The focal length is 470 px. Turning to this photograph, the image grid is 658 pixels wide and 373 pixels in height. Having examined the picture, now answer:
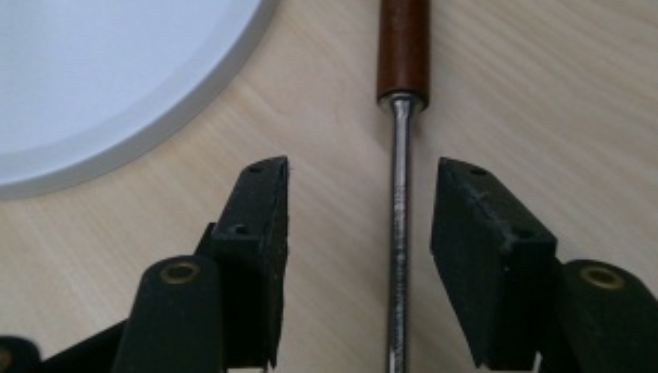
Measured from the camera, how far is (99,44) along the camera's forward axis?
17.2cm

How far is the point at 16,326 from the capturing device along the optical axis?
0.153 metres

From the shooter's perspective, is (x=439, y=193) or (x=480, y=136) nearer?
(x=439, y=193)

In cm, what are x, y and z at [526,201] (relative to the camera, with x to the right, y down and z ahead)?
(6.2, 0.5, 15.1)

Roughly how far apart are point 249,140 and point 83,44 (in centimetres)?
7.5

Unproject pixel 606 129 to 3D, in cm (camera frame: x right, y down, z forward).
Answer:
(9.1, -1.9, 15.6)

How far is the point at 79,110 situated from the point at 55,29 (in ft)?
0.131

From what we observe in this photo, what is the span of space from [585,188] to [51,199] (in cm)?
18.0

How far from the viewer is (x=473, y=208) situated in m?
0.082

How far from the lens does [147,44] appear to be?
0.558 ft

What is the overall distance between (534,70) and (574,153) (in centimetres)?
3.2

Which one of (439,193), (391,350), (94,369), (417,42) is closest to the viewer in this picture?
(94,369)

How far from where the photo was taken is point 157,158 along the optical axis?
167mm

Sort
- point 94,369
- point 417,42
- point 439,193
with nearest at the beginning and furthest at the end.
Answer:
point 94,369 → point 439,193 → point 417,42

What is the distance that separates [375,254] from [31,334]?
11.4cm

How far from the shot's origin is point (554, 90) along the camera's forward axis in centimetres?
16.2

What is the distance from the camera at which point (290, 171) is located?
161 mm

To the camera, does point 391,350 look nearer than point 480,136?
Yes

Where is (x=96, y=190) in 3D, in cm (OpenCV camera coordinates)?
(-8.2, 0.2, 16.5)

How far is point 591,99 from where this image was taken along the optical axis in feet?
0.525

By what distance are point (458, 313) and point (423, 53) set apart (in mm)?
95

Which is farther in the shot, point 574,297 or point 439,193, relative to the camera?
point 439,193

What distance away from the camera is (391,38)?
0.156 meters
